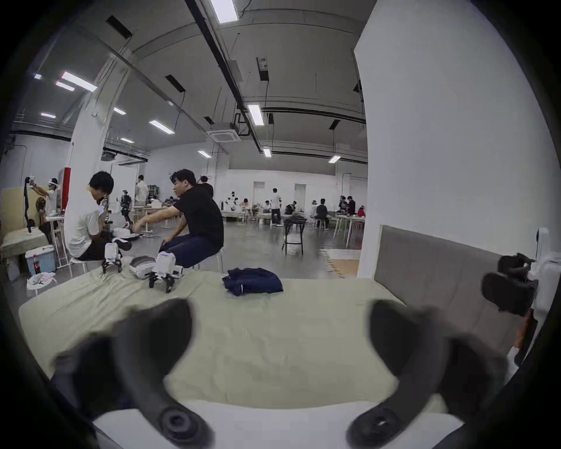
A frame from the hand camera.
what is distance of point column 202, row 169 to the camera 812.7 centimeters
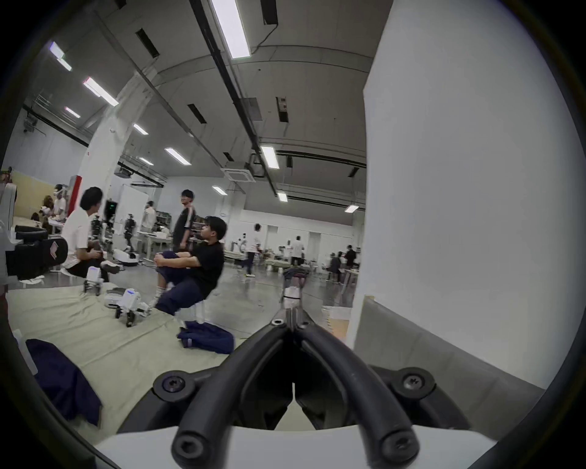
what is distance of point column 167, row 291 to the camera 112.7 centimeters
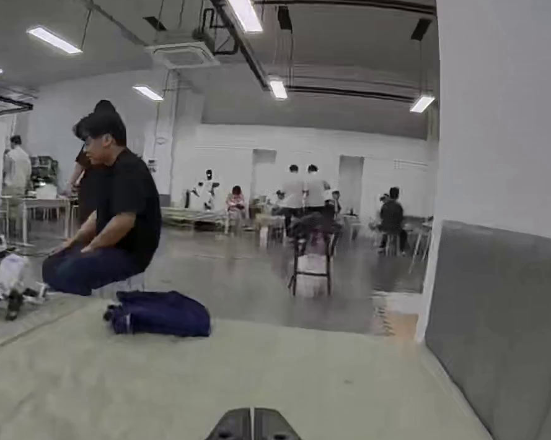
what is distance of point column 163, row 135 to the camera 863.5 centimeters
